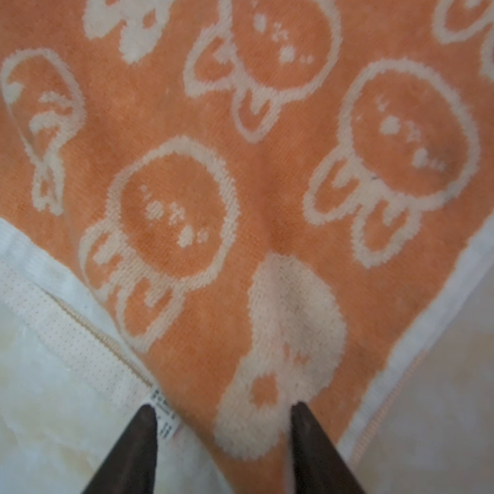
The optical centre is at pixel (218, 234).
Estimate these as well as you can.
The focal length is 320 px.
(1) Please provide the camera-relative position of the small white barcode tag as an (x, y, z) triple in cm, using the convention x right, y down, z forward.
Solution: (-2.0, 6.2, 11.8)
